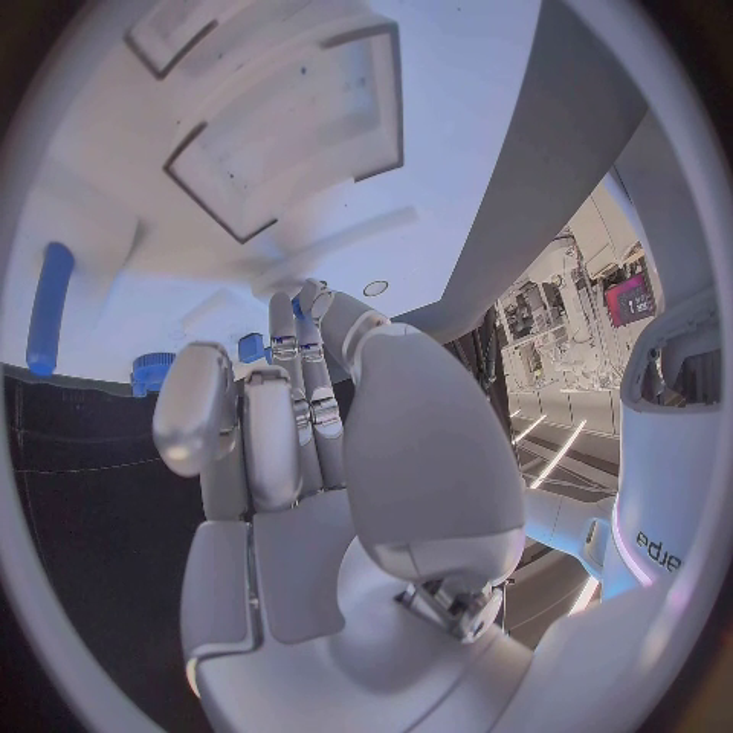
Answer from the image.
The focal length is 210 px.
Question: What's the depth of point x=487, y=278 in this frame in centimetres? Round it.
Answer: It's roughly 23 centimetres from the lens.

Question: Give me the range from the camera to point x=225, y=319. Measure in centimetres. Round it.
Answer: 14 centimetres, roughly.

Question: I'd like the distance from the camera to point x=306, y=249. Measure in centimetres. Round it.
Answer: About 11 centimetres.

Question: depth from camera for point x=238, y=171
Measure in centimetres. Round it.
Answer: That's 4 centimetres.

